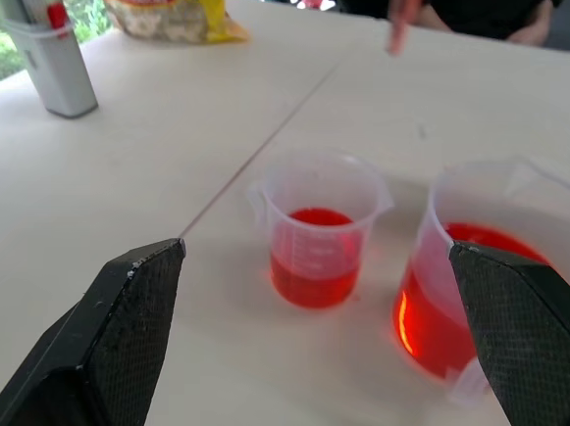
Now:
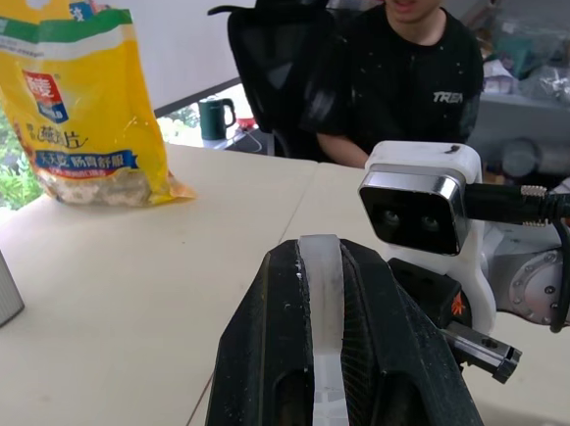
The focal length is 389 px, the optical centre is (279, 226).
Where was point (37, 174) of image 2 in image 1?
[107, 2]
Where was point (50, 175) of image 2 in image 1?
[118, 2]
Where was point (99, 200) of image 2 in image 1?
[161, 32]
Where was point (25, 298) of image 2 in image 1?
[98, 99]
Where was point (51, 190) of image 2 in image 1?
[119, 20]
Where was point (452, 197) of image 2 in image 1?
out of view
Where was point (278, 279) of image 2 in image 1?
on the gripper
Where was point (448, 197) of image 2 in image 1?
out of view
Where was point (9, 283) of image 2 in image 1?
[85, 79]
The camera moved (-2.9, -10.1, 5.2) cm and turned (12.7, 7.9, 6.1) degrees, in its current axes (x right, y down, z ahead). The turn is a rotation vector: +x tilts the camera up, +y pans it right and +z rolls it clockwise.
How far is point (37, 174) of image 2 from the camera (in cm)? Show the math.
Same point in image 1: (107, 2)
Lens distortion: too large to triangulate
Estimated depth ≈ 53.9 cm
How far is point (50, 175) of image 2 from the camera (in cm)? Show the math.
Same point in image 1: (118, 2)
Lens distortion: too large to triangulate
Estimated depth ≈ 52.4 cm
